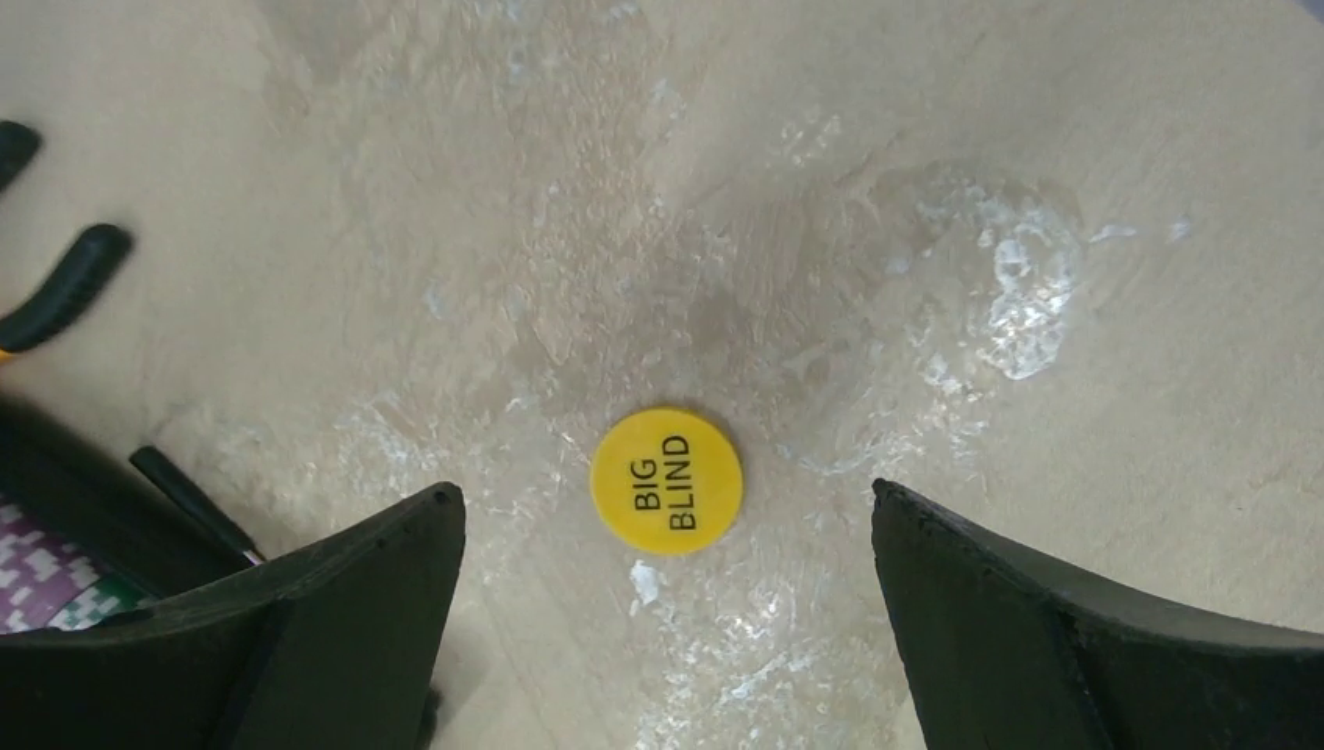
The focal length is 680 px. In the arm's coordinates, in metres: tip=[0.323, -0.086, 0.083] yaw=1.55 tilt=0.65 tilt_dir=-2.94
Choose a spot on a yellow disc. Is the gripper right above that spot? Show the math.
Yellow disc: at (664, 475)
Spot straight below the gripper: (703, 429)
Gap right in the image ≈ -0.013 m
Gap up in the image ≈ -0.016 m
Image right, in the arm's axes = (cos(yaw), sin(yaw)) = (cos(1.55), sin(1.55)) = (0.021, 1.000)
Image up, in the arm's axes = (-sin(yaw), cos(yaw)) = (-1.000, 0.021)
Move = gap right · image right + gap up · image up = -0.013 · (0.021, 1.000) + (-0.016) · (-1.000, 0.021) = (0.016, -0.013) m
Goal = tip + move = (0.323, -0.086) + (0.016, -0.013) = (0.339, -0.099) m
Distance to move = √(0.016² + (-0.013)²) = 0.021 m
Lined up (within 0.02 m)? 0.021 ≥ 0.02, so no
